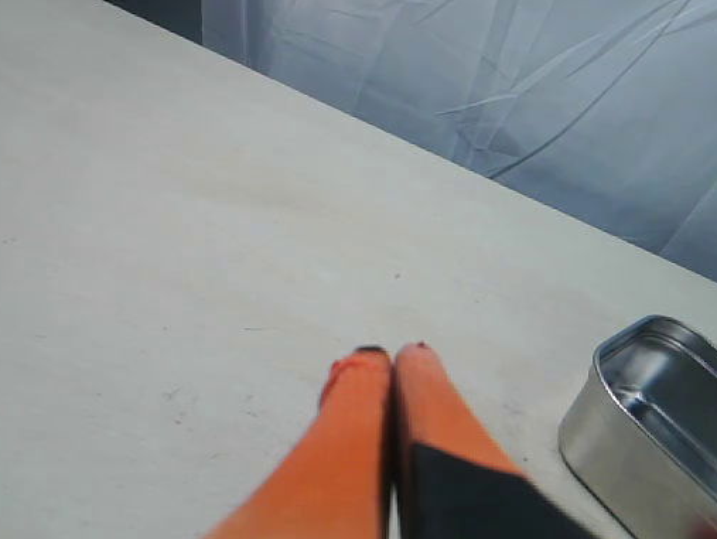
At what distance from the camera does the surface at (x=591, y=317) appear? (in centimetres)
Somewhere near 56.0 centimetres.
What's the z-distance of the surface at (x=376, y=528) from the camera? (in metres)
The surface at (x=376, y=528) sits about 0.071 metres away.
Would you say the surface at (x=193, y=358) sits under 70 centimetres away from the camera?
Yes
